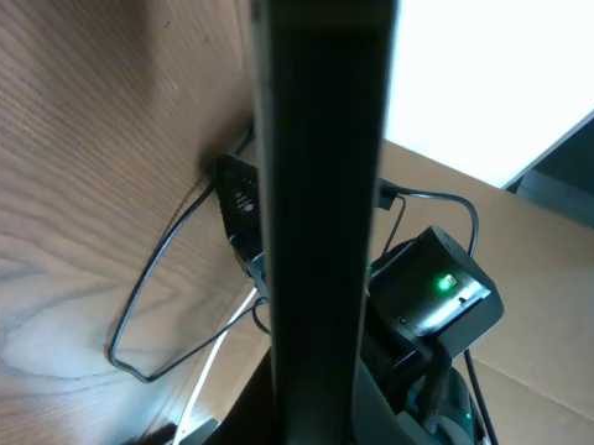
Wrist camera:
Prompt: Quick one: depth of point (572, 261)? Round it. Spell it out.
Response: ninety-one centimetres

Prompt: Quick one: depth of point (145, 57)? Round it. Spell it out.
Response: twenty-one centimetres

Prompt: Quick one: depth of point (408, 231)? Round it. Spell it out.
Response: ninety-eight centimetres

